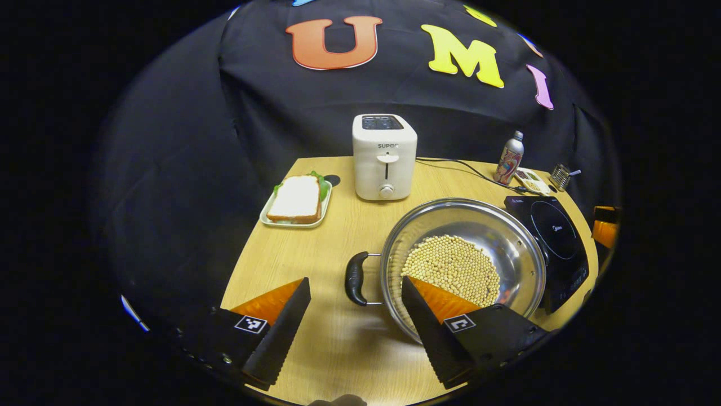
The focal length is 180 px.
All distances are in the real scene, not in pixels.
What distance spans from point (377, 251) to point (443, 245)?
0.112 m

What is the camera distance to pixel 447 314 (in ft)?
0.266

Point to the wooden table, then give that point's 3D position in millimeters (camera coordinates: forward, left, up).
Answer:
[315,236], at (298, 74, -61)

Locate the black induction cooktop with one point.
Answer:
(548, 236)

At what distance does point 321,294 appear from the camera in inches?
8.50

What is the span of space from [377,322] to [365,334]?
23mm

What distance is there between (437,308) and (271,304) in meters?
0.110

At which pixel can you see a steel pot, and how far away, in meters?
(478, 217), 0.260 meters

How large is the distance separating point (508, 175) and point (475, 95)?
36.4 cm

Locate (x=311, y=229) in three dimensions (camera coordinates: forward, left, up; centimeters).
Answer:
(31.0, 8.5, -4.9)

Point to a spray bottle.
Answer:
[510, 151]

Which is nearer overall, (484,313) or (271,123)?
(484,313)

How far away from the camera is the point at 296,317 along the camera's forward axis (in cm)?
9.9

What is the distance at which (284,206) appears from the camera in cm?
31.1

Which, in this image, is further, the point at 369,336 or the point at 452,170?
the point at 452,170

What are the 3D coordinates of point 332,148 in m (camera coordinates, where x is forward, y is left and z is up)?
(0.598, 0.095, 0.227)

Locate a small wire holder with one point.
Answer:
[561, 176]

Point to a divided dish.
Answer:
(529, 180)

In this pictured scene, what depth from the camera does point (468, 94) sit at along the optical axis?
0.437 meters

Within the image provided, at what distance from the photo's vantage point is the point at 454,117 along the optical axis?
506mm

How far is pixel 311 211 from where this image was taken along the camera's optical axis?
30.4 centimetres

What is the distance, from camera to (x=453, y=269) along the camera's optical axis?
0.238 meters

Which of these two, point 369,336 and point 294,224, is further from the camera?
point 294,224
